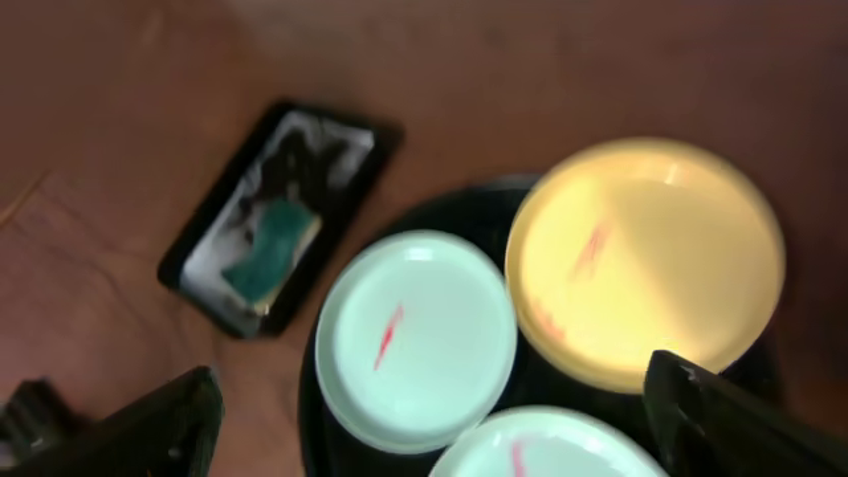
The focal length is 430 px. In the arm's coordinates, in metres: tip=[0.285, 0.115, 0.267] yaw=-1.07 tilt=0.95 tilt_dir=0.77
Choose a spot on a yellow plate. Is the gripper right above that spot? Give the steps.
Yellow plate: at (645, 260)
Going straight down, the gripper lands at: (543, 439)
Offset right in the picture ≈ 0.092 m
Offset up in the picture ≈ 0.122 m
Picture right, in the arm's axes = (cos(yaw), sin(yaw)) = (cos(-1.07), sin(-1.07)) = (0.480, -0.877)
Picture up, in the arm's axes = (-sin(yaw), cos(yaw)) = (0.877, 0.480)
Move = offset right × picture right + offset up × picture up = 0.092 × (0.480, -0.877) + 0.122 × (0.877, 0.480) = (0.151, -0.022) m
Goal = tip + move = (0.285, 0.115) + (0.151, -0.022) = (0.436, 0.093) m
Distance to move = √(0.151² + (-0.022)²) = 0.153 m
Lined up (within 0.02 m)? 0.153 ≥ 0.02, so no
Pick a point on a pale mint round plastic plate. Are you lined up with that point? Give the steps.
Pale mint round plastic plate: at (416, 335)
Going straight down, the gripper lands at: (543, 439)
Offset right in the picture ≈ -0.102 m
Offset up in the picture ≈ 0.085 m
Picture right, in the arm's axes = (cos(yaw), sin(yaw)) = (cos(-1.07), sin(-1.07)) = (0.480, -0.877)
Picture up, in the arm's axes = (-sin(yaw), cos(yaw)) = (0.877, 0.480)
Move = offset right × picture right + offset up × picture up = -0.102 × (0.480, -0.877) + 0.085 × (0.877, 0.480) = (0.026, 0.130) m
Goal = tip + move = (0.285, 0.115) + (0.026, 0.130) = (0.311, 0.245) m
Distance to move = √(0.026² + 0.130²) = 0.133 m
Lined up (within 0.02 m)? 0.133 ≥ 0.02, so no
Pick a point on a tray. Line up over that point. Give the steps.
Tray: at (472, 212)
Going straight down, the gripper lands at: (543, 439)
Offset right in the picture ≈ -0.043 m
Offset up in the picture ≈ 0.198 m
Picture right, in the arm's axes = (cos(yaw), sin(yaw)) = (cos(-1.07), sin(-1.07)) = (0.480, -0.877)
Picture up, in the arm's axes = (-sin(yaw), cos(yaw)) = (0.877, 0.480)
Move = offset right × picture right + offset up × picture up = -0.043 × (0.480, -0.877) + 0.198 × (0.877, 0.480) = (0.153, 0.133) m
Goal = tip + move = (0.285, 0.115) + (0.153, 0.133) = (0.438, 0.248) m
Distance to move = √(0.153² + 0.133²) = 0.203 m
Lined up before the move (within 0.02 m)? 0.203 ≥ 0.02, so no
